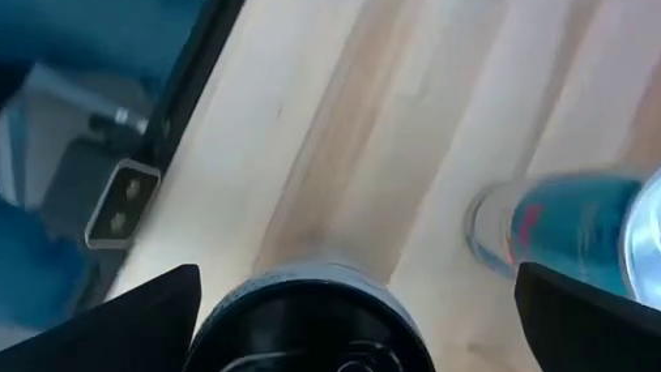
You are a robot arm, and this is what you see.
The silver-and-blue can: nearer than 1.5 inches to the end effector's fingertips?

No.

